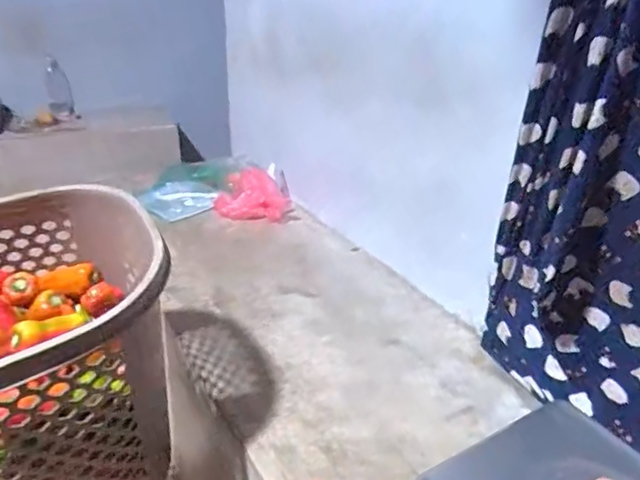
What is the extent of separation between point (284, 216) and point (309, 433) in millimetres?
658

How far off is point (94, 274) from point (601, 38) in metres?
0.664

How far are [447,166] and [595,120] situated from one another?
82.4 centimetres

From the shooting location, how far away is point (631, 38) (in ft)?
1.575

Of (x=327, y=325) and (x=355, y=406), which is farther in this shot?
(x=327, y=325)

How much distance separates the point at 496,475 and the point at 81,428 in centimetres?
43.2

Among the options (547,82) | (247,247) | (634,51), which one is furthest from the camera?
(247,247)

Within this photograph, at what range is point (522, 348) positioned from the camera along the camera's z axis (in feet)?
2.395

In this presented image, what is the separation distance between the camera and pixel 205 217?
123.3 centimetres

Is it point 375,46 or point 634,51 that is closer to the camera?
point 634,51

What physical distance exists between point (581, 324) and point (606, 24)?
13.85 inches

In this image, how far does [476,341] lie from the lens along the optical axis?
826 millimetres

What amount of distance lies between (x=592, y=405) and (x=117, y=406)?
58.4 cm

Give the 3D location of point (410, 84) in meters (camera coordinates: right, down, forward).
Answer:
(0.219, -0.377, 1.220)

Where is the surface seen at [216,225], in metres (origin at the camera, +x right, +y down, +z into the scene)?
(-0.245, -0.036, 1.193)

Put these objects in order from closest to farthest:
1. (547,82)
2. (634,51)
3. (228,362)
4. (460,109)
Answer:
1. (634,51)
2. (547,82)
3. (228,362)
4. (460,109)

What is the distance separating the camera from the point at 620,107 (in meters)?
0.517

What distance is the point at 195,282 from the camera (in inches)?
37.83

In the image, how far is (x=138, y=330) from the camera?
585 mm

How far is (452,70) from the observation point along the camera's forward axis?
45.51 inches

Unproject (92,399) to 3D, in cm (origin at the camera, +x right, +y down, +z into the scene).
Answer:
(-23.9, 16.7, 53.0)

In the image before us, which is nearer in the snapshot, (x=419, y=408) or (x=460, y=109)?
(x=419, y=408)

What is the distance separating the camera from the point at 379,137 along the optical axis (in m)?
1.384
